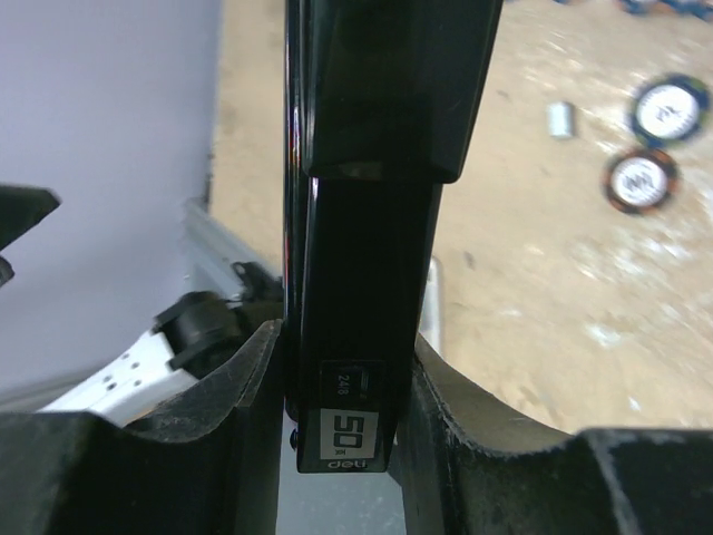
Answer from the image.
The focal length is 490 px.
From the camera, how far is pixel (335, 356) (centimeters)? No need to be exact. 10 cm
What is the Euclidean distance between pixel (616, 161) and pixel (335, 356) (centimeters)? No need to be exact. 27 cm
Taking depth into account, what's the distance between pixel (272, 279) and pixel (103, 120) (centimeters)? No need to be exact. 30 cm
Can you measure pixel (349, 368) to pixel (212, 235) (centimeters)? No need to be exact. 65 cm
Say whether pixel (212, 235) is located less than 50 cm from the camera that shot this. Yes or no? no
Estimate the distance from the camera to pixel (349, 368). Answer in centimeters. No need to be exact. 10 cm
